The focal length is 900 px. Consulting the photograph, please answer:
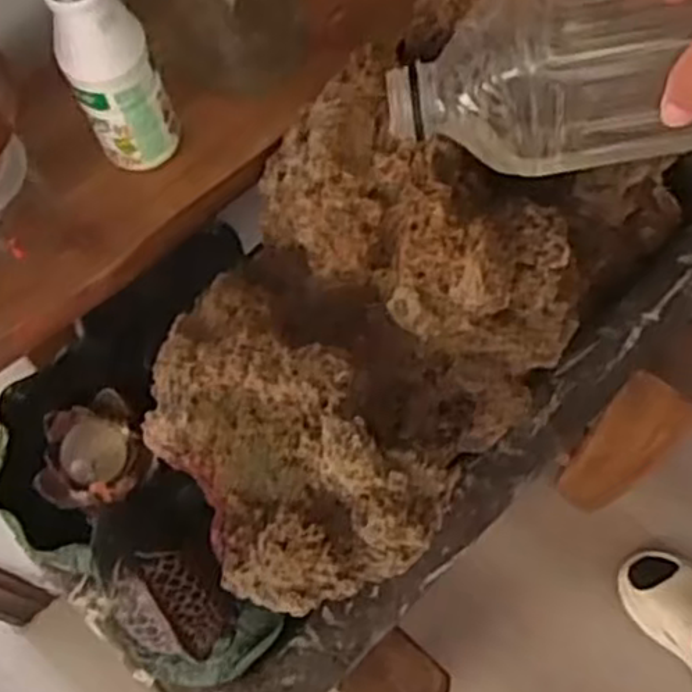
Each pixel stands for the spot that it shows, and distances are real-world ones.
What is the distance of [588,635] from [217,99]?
1006mm

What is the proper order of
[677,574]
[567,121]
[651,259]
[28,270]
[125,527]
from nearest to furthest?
[567,121]
[28,270]
[125,527]
[651,259]
[677,574]

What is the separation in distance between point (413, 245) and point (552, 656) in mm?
935

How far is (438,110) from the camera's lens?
0.471 metres

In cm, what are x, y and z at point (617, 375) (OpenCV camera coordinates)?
(23.5, 2.7, 77.8)

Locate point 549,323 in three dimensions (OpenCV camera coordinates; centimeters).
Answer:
(13.6, -1.4, 60.6)

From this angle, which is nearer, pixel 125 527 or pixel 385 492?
pixel 385 492

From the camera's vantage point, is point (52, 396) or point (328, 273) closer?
point (328, 273)

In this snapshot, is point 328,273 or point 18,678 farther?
point 18,678

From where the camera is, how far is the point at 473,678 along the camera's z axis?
125.9 cm

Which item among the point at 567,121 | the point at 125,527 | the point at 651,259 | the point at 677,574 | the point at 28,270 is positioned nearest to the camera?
the point at 567,121

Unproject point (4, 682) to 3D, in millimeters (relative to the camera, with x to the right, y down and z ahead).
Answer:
(-494, 489, 1258)

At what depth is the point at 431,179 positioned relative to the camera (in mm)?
534

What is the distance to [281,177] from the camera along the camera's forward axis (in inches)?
22.73

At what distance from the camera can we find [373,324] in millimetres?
633

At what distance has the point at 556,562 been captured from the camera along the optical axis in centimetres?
132.8

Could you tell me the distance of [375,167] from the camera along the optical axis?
0.523 metres

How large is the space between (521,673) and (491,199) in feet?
2.973

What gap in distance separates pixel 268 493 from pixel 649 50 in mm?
333

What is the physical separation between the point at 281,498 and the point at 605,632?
0.907 metres

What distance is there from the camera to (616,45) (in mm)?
489

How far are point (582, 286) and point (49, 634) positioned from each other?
0.938 metres

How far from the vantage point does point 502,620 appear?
1302 mm
